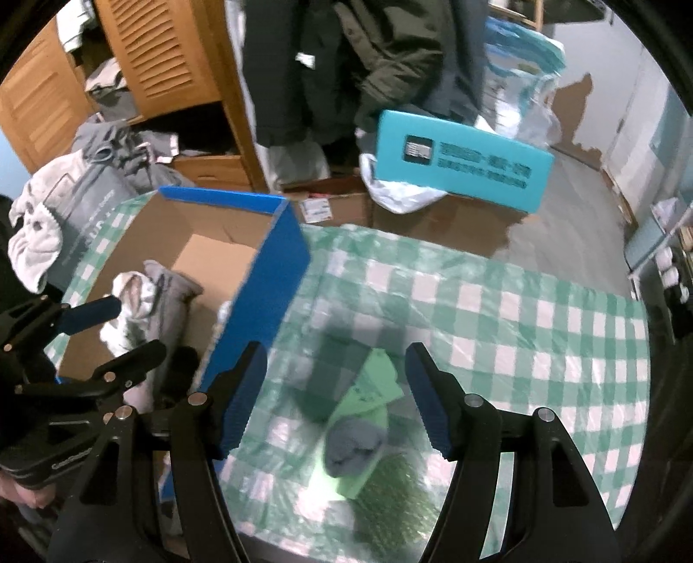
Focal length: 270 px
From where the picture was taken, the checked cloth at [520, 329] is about 274 millimeters away.
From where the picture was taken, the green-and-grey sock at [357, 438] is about 196 millimeters away.
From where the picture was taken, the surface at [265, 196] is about 246 millimeters away.
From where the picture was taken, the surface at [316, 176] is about 809 millimeters away.
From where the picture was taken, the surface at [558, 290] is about 274 millimeters away.
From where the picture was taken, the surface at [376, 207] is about 649 millimeters away.
